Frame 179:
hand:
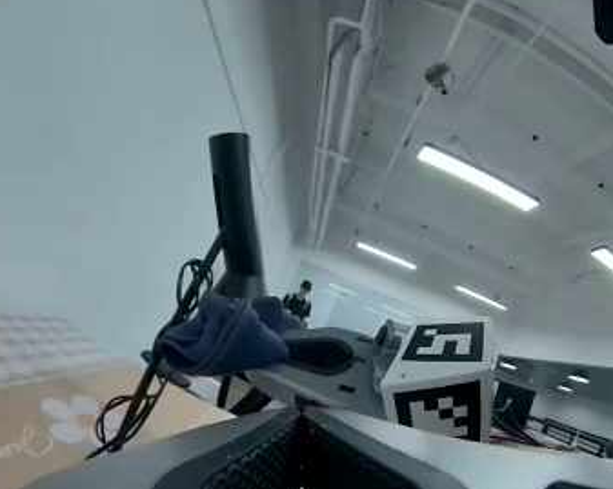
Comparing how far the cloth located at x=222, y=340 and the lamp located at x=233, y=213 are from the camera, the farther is the lamp.
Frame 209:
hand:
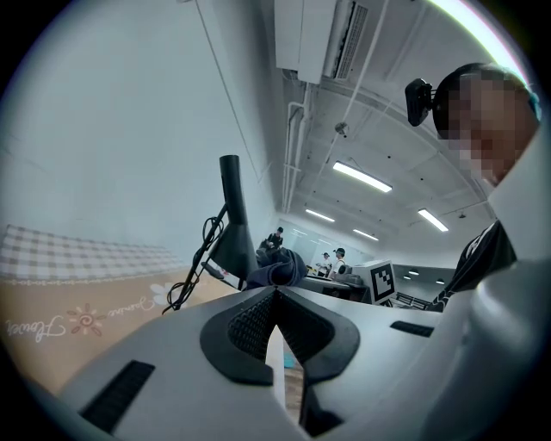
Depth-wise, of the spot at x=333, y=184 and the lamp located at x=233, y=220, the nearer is the lamp located at x=233, y=220.
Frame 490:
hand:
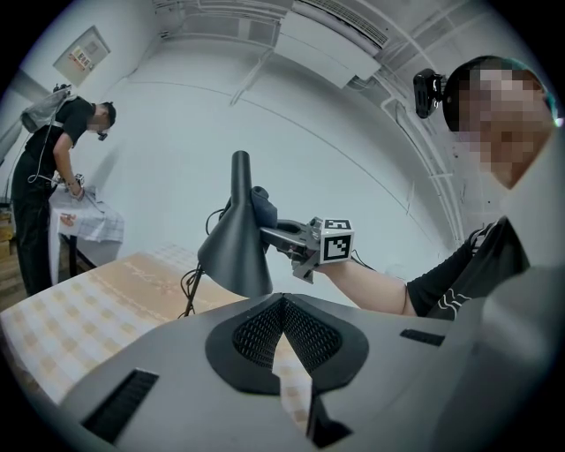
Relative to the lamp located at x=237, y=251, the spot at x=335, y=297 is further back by 3.4 feet.
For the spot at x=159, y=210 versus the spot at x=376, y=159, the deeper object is the spot at x=376, y=159.
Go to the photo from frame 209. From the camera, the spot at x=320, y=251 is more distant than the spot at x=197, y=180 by 13.1 feet.
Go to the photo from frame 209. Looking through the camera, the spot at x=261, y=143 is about 6.5 feet away.
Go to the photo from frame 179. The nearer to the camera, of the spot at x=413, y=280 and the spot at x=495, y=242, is the spot at x=495, y=242.
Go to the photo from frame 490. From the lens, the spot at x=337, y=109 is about 4.0 feet away.
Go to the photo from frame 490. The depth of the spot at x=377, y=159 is 4.6 feet.
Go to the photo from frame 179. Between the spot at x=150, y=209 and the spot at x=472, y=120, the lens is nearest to the spot at x=150, y=209.
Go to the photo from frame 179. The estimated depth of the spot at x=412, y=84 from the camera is 8.3 feet.
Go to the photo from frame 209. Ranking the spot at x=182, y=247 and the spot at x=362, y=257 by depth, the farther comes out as the spot at x=362, y=257.
